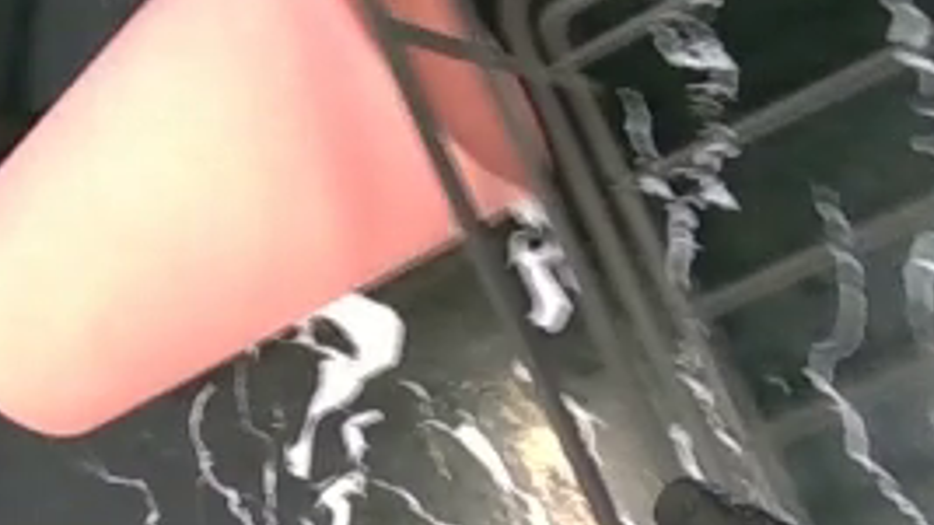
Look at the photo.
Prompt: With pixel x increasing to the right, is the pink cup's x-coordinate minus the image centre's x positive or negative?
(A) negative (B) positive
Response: (A) negative

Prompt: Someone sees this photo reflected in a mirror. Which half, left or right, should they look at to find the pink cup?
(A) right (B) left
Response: (A) right

